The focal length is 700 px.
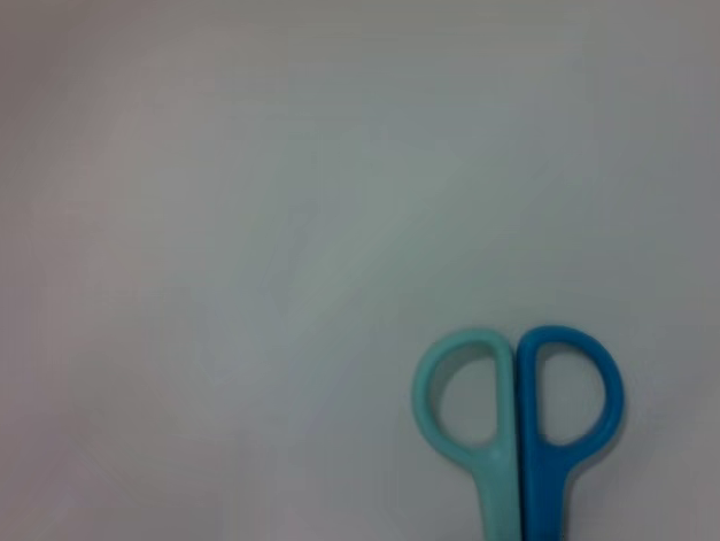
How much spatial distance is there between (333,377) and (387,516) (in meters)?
0.04

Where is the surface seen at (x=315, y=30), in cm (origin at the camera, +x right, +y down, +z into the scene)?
(-1.3, -6.7, 19.7)

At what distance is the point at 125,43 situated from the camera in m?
0.20

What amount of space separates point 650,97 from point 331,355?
0.362ft

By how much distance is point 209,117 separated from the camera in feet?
0.65

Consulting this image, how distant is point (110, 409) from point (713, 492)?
162 mm

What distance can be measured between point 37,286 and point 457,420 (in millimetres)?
123

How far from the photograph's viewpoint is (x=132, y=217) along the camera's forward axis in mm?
198

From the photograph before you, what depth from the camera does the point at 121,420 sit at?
19.4cm

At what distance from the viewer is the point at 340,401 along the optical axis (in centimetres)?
19.1

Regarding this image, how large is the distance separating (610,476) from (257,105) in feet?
0.45

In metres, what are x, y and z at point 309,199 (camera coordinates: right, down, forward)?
(-0.014, -0.020, 0.194)

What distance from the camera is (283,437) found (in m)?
0.19

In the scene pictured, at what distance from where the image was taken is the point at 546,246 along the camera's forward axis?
189 mm

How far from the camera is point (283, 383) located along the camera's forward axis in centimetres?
19.2

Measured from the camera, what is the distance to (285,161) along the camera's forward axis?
195 millimetres

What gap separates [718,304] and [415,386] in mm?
82

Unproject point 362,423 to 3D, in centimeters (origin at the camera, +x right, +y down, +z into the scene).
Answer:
(0.1, 4.2, 19.0)
